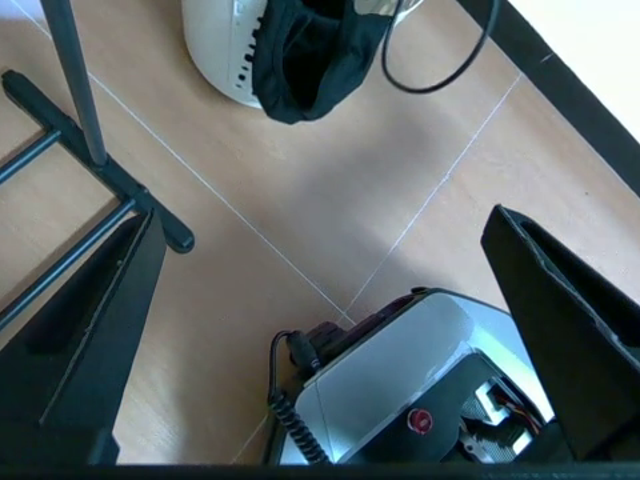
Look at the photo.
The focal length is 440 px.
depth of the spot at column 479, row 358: 0.648 metres
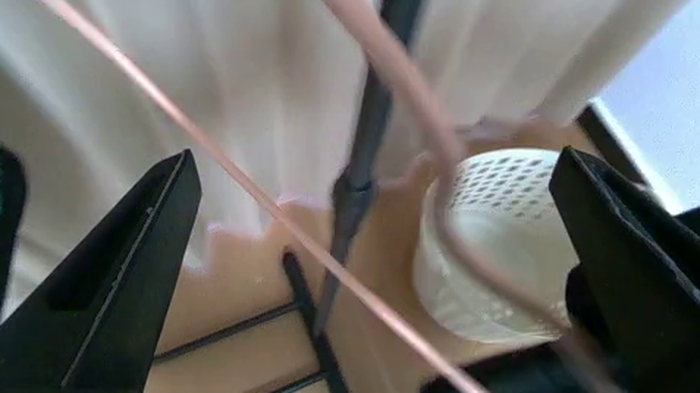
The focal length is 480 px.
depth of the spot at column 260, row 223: 1.173 metres
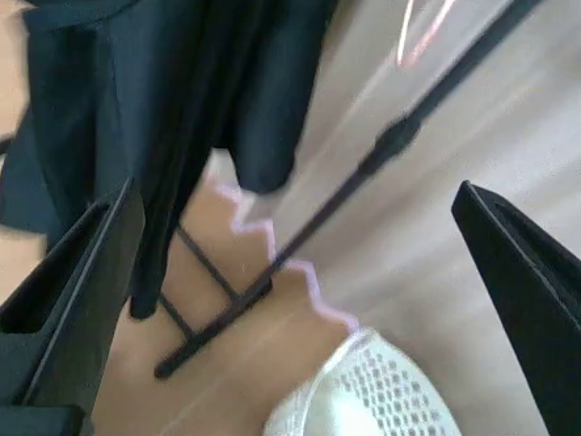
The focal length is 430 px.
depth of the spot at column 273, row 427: 0.999 metres
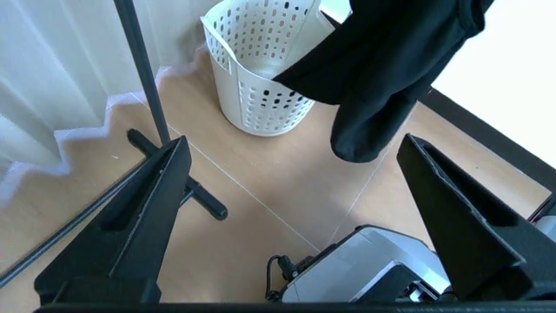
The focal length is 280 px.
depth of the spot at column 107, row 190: 0.832 metres
